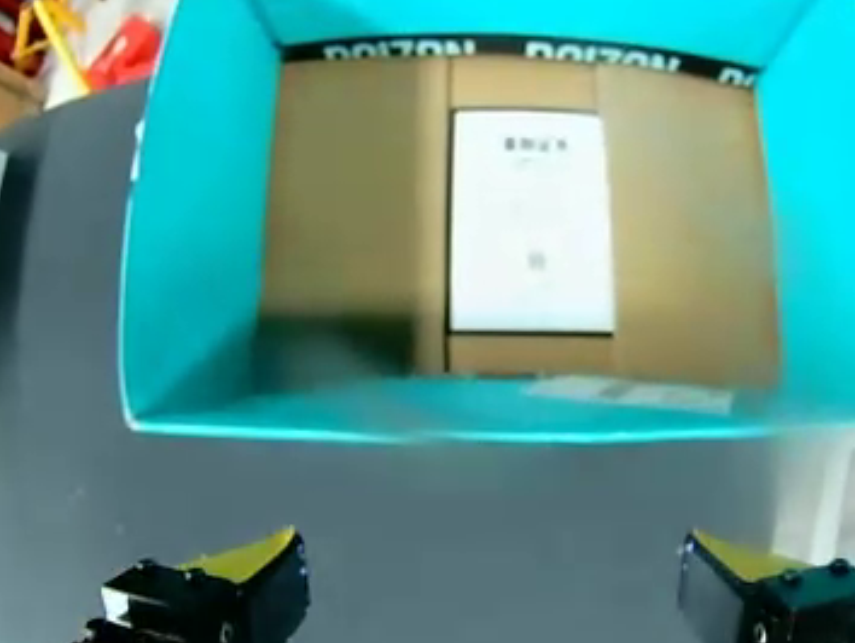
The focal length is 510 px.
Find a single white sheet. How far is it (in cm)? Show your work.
Location: (532, 221)
Opposite edges: (450, 222), (609, 222)
Apparent span = 609 - 450 = 159 px
Actual span ≈ 11.2 cm
Distance from the camera = focal length · actual span / apparent span = 510 · 11.2 / 159 = 35.9 cm
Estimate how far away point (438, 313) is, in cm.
34.6
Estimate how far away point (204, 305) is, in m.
0.26
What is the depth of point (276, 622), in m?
0.09
